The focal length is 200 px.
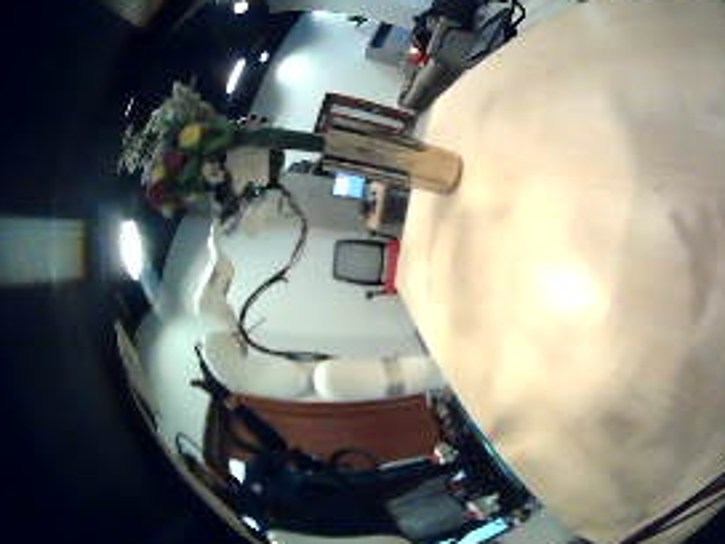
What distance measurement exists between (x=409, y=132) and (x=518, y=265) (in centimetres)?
384.5

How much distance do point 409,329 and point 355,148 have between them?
2109 mm

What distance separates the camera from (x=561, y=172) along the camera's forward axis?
12.0 centimetres

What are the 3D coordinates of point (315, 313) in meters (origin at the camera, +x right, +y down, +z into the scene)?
(-0.487, 0.413, 2.179)

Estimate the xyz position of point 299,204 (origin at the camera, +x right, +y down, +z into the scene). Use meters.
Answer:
(-0.817, -0.791, 2.545)

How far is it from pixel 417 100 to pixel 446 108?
2.939 m

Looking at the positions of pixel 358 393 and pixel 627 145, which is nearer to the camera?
pixel 627 145

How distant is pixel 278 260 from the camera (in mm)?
2352

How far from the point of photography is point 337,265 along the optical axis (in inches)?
80.73

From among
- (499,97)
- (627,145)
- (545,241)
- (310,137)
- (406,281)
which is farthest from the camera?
(406,281)

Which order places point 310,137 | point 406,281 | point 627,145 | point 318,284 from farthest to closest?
point 318,284
point 406,281
point 310,137
point 627,145

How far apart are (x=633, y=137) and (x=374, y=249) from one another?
1934mm

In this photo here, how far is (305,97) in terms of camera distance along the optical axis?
2984 millimetres

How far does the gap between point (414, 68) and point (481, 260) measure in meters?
4.113

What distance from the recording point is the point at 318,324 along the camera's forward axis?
2.141 meters

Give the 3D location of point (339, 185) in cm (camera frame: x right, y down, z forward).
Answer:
(-29.3, -90.1, 215.6)

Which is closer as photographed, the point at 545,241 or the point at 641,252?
the point at 641,252

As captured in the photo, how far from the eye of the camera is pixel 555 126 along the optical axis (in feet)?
0.377

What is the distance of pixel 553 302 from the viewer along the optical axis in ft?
0.467

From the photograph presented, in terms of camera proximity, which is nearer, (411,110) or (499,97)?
(499,97)

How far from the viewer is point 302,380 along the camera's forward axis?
0.447 m

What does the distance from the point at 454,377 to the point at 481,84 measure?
63.7 centimetres

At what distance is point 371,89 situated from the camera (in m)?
2.862
